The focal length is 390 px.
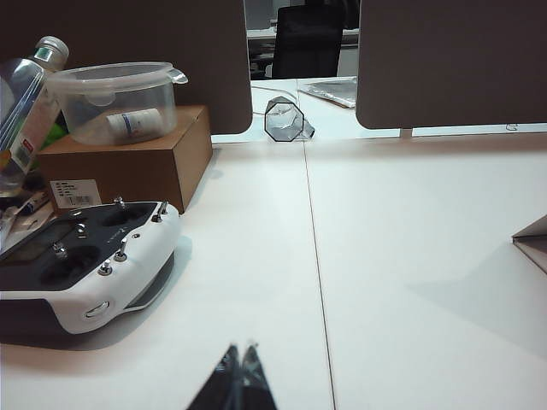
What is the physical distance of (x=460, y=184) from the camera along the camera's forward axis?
555mm

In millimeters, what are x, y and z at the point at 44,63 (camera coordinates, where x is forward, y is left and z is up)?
(501, 303, 183)

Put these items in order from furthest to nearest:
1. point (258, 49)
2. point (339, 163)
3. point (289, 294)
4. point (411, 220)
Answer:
1. point (258, 49)
2. point (339, 163)
3. point (411, 220)
4. point (289, 294)

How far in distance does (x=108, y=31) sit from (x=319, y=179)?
42.2 cm

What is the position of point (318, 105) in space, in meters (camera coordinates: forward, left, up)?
(1.011, -0.098, 0.262)

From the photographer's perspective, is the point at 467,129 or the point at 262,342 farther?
the point at 467,129

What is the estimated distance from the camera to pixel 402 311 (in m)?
0.336

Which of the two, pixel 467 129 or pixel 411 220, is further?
pixel 467 129

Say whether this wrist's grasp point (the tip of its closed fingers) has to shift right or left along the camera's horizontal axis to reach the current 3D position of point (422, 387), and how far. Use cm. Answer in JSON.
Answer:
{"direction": "right", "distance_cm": 10.8}

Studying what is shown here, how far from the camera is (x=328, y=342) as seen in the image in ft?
1.014

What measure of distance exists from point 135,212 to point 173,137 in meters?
0.146

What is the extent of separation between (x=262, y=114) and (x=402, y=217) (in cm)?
55.5

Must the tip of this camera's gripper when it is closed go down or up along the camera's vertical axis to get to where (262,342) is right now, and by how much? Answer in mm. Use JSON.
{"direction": "down", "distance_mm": 72}

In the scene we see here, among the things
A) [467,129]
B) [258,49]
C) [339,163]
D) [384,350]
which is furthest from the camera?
[258,49]

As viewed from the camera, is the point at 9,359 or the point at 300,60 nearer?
the point at 9,359

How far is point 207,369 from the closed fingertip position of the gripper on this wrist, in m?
0.219

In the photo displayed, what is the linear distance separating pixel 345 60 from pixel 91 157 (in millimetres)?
2147

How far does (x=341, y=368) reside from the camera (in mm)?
287

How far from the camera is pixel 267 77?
2542mm

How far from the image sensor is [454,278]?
0.372m

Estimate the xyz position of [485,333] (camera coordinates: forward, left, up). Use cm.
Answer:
(31.0, -16.2, -10.2)

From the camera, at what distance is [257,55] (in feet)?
9.314

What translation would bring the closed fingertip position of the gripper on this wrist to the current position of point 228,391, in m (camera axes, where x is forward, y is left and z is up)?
(-0.012, 0.002, -0.002)

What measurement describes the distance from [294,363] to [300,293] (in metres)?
0.079

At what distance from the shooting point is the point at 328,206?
0.513 meters

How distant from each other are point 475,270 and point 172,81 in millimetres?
423

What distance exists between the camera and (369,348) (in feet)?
0.993
